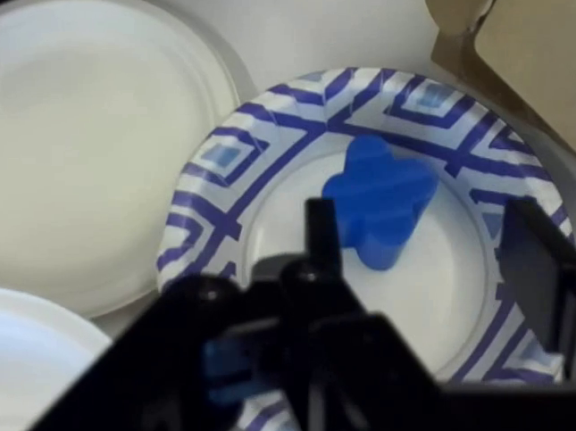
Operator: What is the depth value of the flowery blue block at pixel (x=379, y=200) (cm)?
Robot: 23.1 centimeters.
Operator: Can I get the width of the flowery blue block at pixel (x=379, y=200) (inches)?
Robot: 1.4 inches.
